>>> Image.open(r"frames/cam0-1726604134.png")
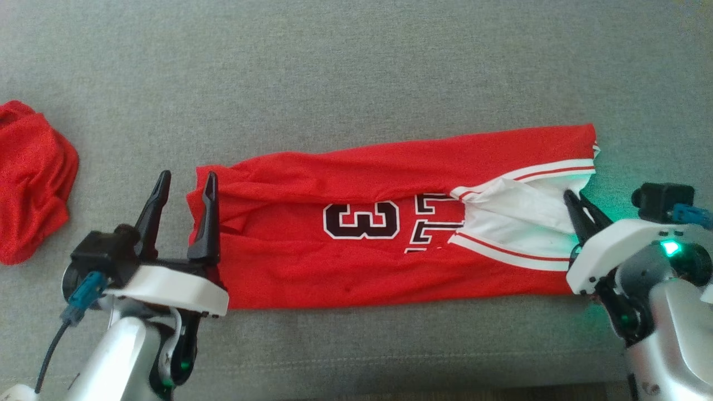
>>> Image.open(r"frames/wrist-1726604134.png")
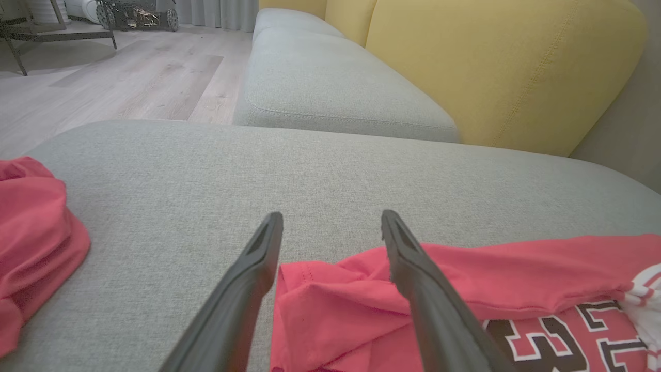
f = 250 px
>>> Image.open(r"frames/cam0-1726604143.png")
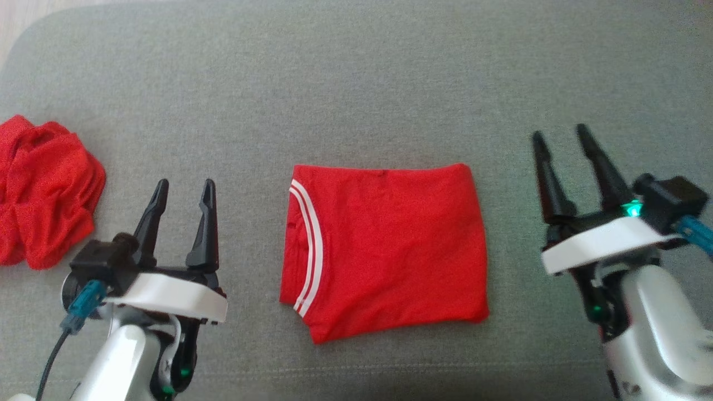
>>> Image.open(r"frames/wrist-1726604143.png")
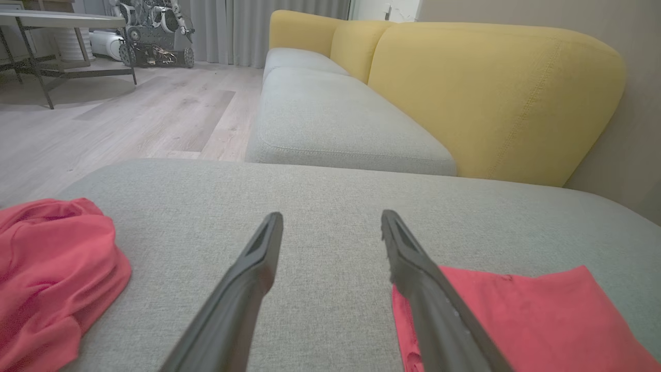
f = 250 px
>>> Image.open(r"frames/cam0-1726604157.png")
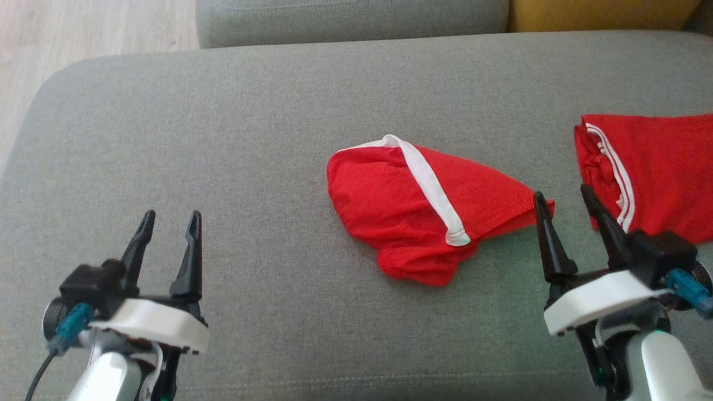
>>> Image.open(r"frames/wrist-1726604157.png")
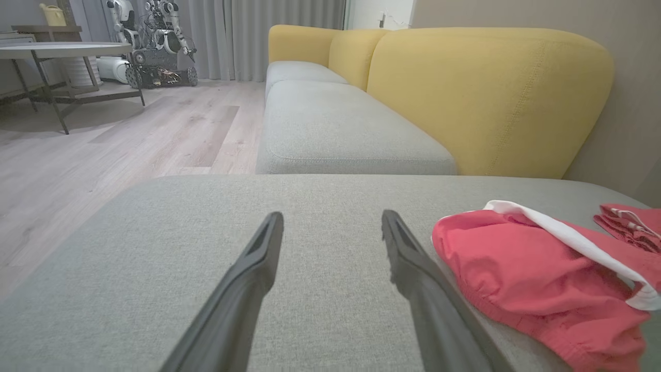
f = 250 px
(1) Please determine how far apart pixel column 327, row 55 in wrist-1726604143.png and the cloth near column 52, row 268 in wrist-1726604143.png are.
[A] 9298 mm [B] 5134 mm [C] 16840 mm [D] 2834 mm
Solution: D
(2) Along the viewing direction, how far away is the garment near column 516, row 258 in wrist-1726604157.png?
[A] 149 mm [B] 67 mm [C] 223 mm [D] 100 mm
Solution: C
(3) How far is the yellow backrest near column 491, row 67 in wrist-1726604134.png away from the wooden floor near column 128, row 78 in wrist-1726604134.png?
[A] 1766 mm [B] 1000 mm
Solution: A
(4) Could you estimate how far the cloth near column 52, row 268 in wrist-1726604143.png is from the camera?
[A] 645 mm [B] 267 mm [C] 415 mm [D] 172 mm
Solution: D
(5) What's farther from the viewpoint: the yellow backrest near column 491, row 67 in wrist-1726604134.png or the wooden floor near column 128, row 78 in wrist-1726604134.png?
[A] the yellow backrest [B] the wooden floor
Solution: B
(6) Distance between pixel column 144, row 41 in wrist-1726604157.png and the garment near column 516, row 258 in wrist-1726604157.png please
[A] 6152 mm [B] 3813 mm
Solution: B
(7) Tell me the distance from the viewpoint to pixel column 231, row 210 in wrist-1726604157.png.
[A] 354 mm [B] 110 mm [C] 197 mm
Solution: A
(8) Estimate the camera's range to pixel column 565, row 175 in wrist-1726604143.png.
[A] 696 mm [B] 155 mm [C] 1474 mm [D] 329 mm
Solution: A
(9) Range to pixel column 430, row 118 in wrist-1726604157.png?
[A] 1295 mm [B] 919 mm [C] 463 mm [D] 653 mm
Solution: B
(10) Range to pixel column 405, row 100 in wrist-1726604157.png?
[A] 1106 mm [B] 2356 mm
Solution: A
